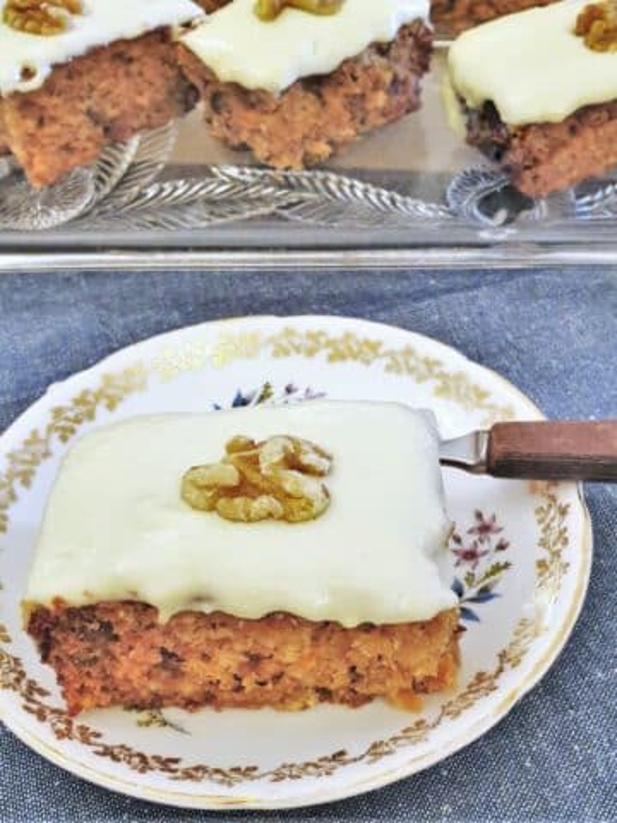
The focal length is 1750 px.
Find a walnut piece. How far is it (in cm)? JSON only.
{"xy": [263, 480], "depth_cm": 40.1}
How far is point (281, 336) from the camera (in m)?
0.495
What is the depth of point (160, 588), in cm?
38.9
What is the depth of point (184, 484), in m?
0.404
